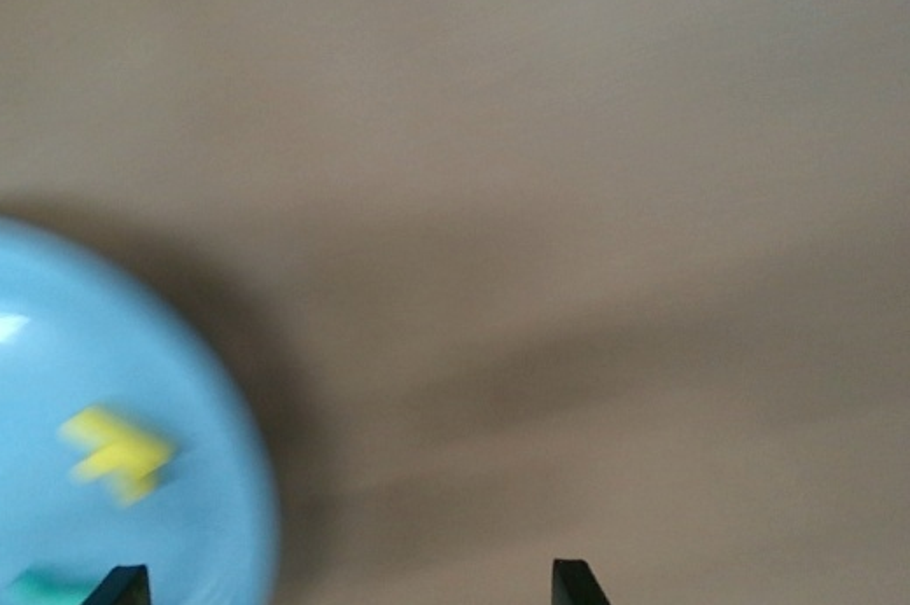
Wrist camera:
Suppose the picture is drawn on a screen starting at its bottom row. Which shows up first, the teal letter at pixel 51,590 or the yellow letter at pixel 118,453?
A: the yellow letter
B: the teal letter
Answer: B
Suppose the arm on whichever side of the frame is closer handles the teal letter at pixel 51,590. Is that the right-side arm?
A: yes
B: no
Answer: B
Suppose you trimmed away the right half of the picture. Would most of the yellow letter at pixel 118,453 remain?
A: no
B: yes
Answer: B
Which of the gripper's sides, right or left, faces away from the yellow letter at pixel 118,453 from the wrist camera's view?
A: left
B: right
Answer: B
